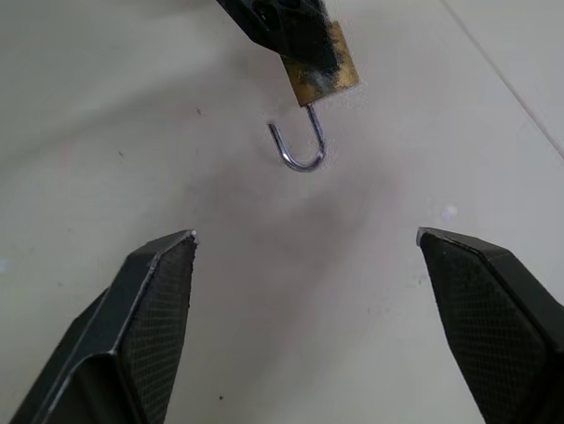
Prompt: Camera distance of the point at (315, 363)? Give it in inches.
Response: 5.2 inches

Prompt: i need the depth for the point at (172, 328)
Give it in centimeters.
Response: 7.7 centimeters

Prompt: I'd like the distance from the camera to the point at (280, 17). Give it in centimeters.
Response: 11.8 centimeters

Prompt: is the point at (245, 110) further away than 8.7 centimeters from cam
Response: yes

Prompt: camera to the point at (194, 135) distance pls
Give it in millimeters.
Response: 156 millimeters

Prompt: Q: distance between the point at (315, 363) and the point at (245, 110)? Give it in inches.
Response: 4.2 inches

